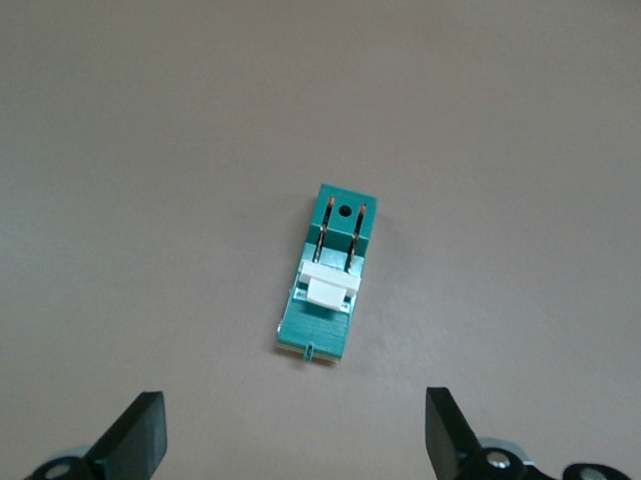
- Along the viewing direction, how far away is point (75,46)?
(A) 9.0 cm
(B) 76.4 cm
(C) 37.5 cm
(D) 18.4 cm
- C
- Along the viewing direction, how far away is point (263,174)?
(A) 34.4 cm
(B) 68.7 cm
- A
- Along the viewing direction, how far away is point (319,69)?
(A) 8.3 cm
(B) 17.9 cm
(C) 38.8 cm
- C
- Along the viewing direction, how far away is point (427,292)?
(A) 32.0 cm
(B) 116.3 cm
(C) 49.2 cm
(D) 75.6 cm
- A
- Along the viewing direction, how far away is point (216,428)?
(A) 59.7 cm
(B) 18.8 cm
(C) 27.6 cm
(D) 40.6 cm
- C
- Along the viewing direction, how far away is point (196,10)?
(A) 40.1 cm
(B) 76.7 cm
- A
